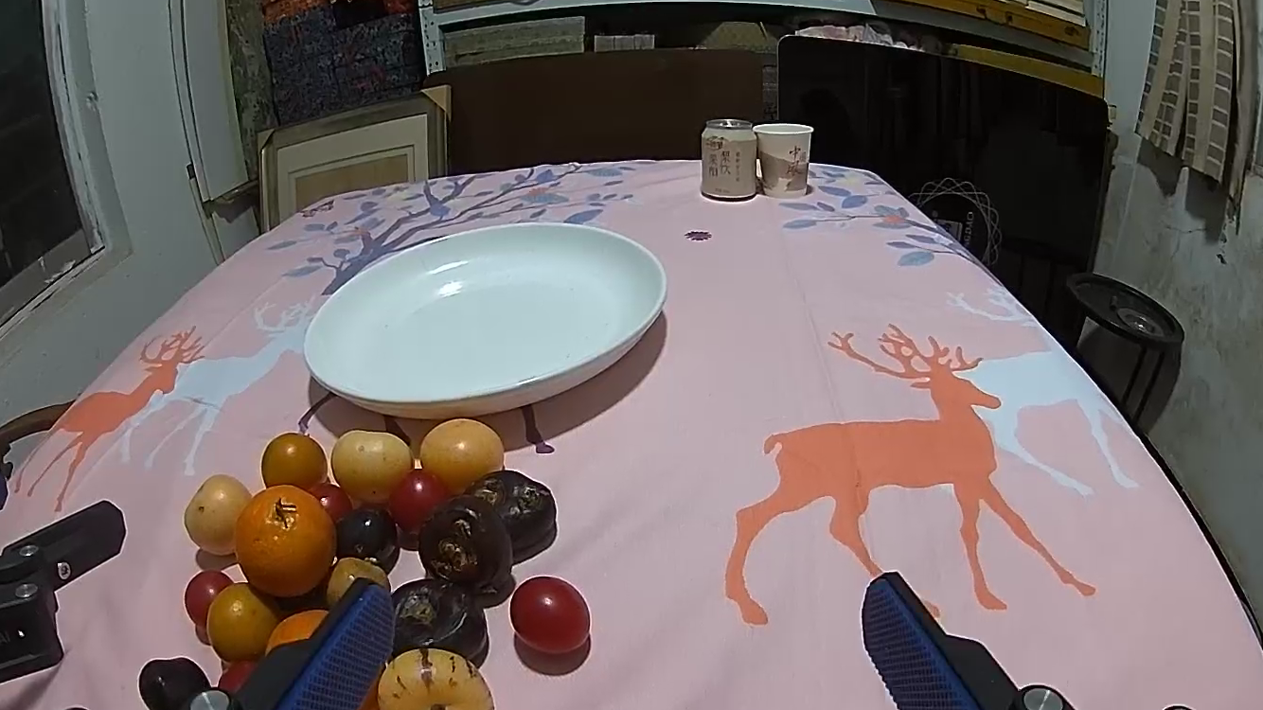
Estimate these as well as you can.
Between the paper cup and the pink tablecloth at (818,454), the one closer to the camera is the pink tablecloth.
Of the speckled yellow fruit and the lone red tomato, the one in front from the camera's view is the speckled yellow fruit.
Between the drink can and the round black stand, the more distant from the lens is the round black stand.
